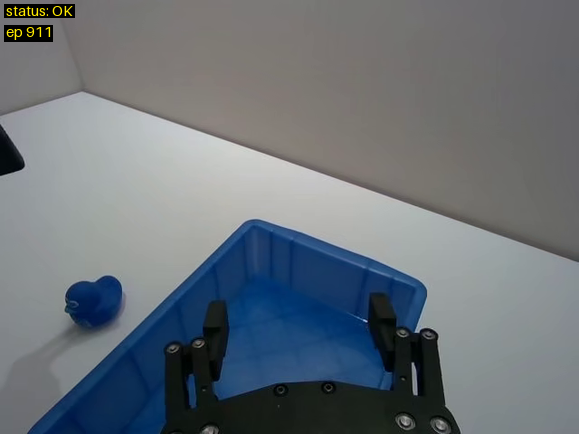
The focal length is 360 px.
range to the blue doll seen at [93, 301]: 0.32 m.
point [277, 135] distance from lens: 0.57 m.
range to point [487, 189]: 0.44 m.
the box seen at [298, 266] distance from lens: 0.35 m.
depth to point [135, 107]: 0.72 m.
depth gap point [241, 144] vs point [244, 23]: 0.12 m.
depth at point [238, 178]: 0.53 m.
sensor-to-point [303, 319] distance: 0.34 m.
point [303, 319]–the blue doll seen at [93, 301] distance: 0.19 m.
